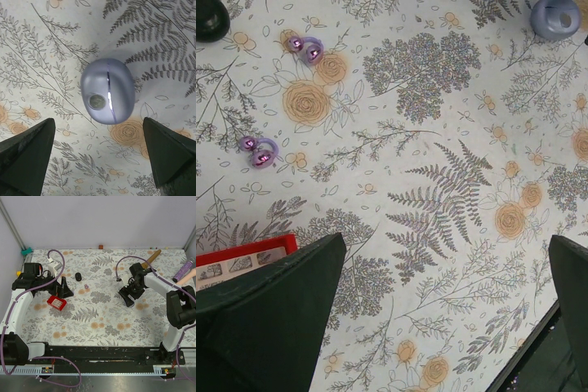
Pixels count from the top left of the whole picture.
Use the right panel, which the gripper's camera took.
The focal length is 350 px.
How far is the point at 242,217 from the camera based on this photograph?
12.27 inches

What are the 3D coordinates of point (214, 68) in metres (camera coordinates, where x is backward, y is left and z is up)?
(-0.313, 0.143, 0.104)

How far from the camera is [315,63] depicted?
33.2 centimetres

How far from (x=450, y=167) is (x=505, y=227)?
0.09 metres

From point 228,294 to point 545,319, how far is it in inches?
15.06

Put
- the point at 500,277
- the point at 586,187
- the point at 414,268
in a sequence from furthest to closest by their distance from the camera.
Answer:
the point at 586,187 > the point at 500,277 > the point at 414,268

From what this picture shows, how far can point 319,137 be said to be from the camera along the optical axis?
0.33m

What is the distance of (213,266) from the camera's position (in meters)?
0.30

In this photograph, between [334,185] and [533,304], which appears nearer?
[334,185]

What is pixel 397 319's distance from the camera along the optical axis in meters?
0.34

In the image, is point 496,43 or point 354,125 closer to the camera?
point 354,125

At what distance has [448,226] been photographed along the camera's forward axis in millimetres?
357

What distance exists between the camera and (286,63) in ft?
1.07

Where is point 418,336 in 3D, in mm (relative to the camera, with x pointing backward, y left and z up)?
(-343, -27, -138)

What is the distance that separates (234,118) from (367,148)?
111 mm

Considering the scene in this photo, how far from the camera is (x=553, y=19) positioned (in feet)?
1.25

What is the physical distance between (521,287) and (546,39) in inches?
11.69
